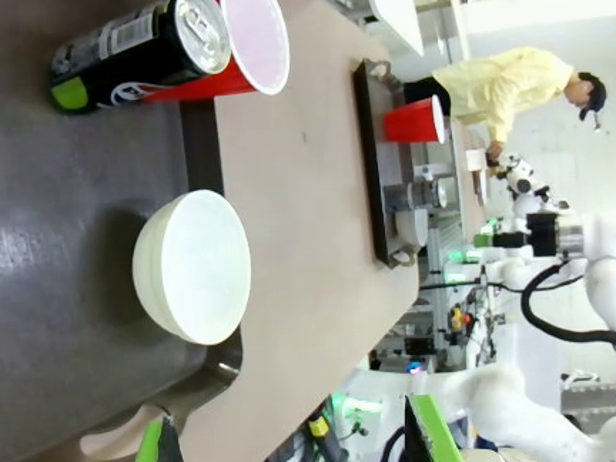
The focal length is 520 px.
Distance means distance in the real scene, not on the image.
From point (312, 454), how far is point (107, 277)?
0.77 meters

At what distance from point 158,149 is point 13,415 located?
0.25 meters

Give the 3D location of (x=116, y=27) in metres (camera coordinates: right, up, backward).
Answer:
(-0.112, 0.122, -0.278)

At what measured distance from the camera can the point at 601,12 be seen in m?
3.30

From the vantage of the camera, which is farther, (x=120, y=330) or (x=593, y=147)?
(x=593, y=147)

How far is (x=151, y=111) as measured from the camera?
1.366 ft

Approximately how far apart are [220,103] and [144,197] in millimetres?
149

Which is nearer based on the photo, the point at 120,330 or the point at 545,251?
the point at 120,330

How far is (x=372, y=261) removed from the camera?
0.90 metres

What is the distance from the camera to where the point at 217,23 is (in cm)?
29.1

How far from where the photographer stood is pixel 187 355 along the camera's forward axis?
0.44 m

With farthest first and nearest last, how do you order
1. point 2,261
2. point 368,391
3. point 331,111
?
point 368,391, point 331,111, point 2,261

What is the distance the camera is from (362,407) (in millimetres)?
1096

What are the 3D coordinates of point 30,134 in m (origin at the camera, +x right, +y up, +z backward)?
(-0.178, 0.063, -0.297)

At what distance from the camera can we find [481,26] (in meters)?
3.63

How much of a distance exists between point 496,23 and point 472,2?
24.7cm

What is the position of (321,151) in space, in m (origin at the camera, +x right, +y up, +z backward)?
(0.020, 0.112, -0.730)

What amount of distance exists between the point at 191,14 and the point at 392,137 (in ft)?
2.42

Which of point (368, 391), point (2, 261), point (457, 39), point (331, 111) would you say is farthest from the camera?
point (457, 39)

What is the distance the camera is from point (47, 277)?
307 millimetres

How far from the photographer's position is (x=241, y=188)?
0.53 meters

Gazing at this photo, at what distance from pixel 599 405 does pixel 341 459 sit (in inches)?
162.23

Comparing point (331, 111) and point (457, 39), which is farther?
point (457, 39)
